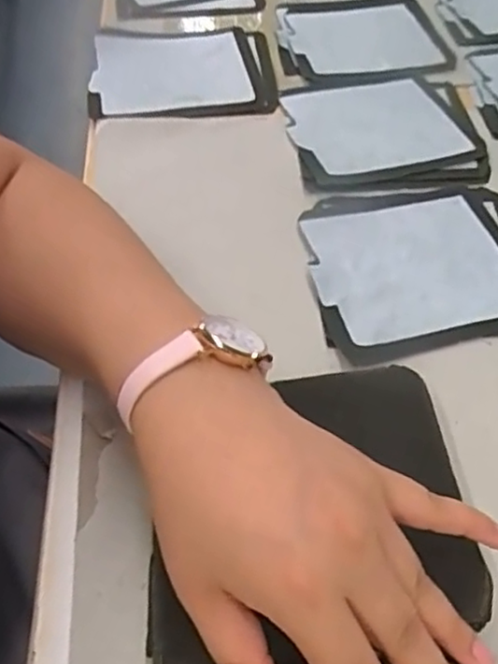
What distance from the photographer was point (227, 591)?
0.233 metres

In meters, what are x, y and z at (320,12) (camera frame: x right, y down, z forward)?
(0.067, -0.291, 0.624)

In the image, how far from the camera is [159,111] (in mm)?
522

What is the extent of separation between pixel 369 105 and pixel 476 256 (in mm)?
170

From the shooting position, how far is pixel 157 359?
26.3 centimetres

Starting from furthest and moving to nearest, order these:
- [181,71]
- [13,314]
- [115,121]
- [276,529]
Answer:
[181,71], [115,121], [13,314], [276,529]

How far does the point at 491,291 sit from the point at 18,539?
31.4 centimetres

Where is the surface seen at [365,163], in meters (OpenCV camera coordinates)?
(0.081, -0.116, 0.464)

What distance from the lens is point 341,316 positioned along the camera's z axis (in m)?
0.375

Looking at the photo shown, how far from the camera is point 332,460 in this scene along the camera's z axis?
0.813 feet

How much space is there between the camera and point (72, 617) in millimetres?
282

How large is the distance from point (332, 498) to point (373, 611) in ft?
0.135

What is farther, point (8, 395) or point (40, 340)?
point (8, 395)

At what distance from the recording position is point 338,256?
40.6 centimetres

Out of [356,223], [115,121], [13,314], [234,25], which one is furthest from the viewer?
[234,25]

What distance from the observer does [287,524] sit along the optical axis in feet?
0.735

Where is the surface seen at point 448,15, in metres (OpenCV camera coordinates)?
(0.188, -0.298, 0.632)

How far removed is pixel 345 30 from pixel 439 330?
0.350 metres

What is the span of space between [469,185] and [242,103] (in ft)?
0.619

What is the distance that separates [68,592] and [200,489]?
0.099m

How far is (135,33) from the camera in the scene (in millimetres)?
615

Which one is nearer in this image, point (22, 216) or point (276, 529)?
point (276, 529)
